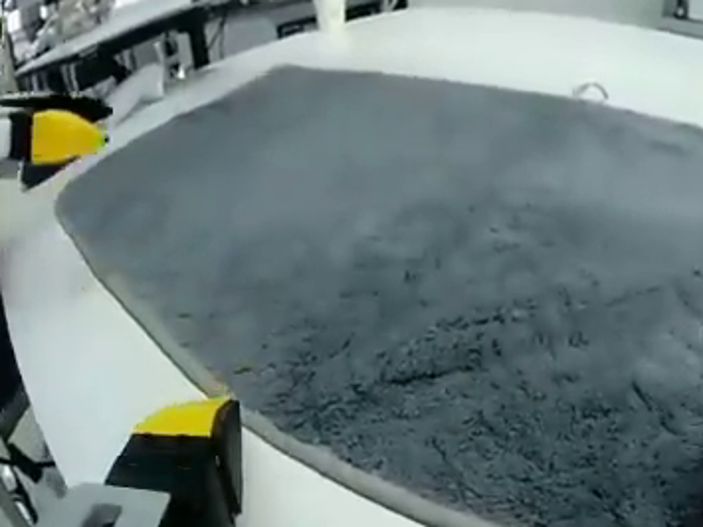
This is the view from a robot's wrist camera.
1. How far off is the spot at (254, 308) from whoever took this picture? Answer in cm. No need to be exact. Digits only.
18
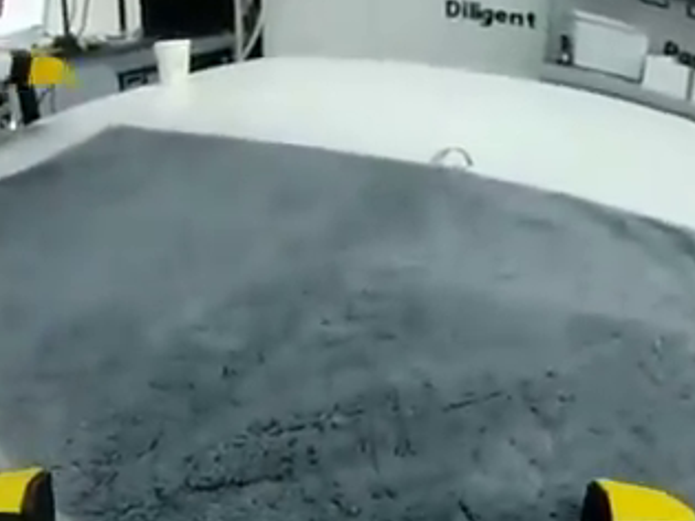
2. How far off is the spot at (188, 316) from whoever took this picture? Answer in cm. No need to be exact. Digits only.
20
